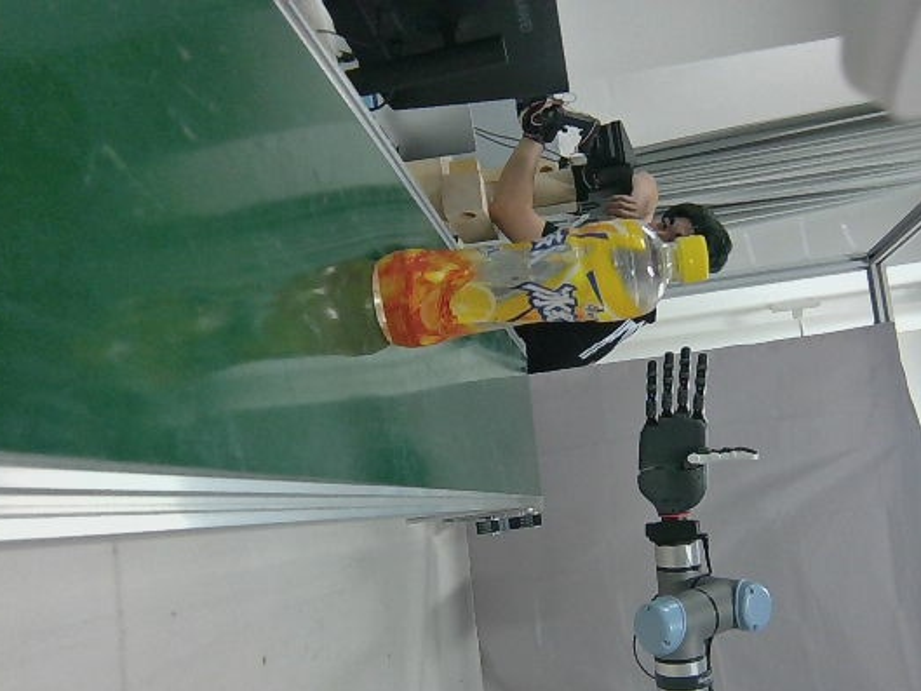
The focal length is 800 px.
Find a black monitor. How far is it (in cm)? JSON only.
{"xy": [430, 53], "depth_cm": 115.5}
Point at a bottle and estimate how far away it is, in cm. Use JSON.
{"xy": [605, 270], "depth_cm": 50.5}
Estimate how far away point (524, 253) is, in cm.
51.8
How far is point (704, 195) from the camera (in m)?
2.905
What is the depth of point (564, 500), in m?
1.658
